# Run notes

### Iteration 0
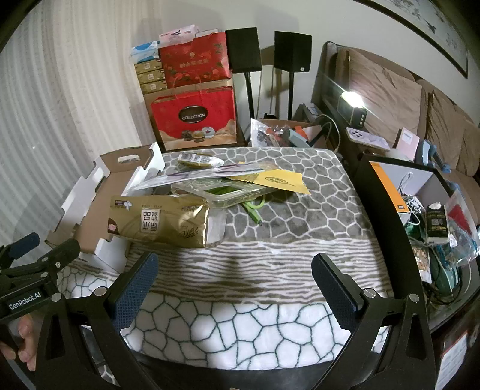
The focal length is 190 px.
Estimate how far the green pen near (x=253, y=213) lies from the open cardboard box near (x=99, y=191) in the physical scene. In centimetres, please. 36.5 cm.
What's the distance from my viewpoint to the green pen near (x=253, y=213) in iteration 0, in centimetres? 28.1 cm.

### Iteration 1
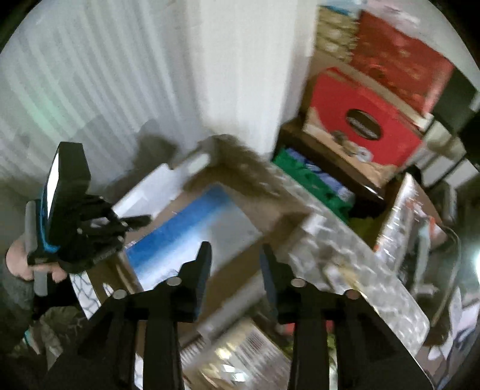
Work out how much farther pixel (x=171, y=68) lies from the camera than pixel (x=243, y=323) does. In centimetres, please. 9.2 cm.
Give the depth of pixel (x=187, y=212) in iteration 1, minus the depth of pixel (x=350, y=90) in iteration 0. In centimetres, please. -43.4 cm.

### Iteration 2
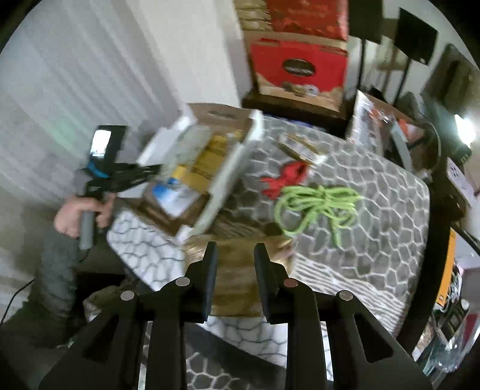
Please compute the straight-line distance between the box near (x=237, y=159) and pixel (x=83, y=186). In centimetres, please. 24.1 cm.
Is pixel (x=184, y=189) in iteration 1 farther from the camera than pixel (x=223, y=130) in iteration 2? No.
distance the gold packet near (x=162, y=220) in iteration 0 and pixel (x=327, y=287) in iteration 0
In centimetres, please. 15.8 cm.
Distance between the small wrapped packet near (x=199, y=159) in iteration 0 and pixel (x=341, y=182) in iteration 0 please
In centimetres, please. 27.5 cm.
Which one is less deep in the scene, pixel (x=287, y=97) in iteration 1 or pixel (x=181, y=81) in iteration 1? Pixel (x=181, y=81) in iteration 1.
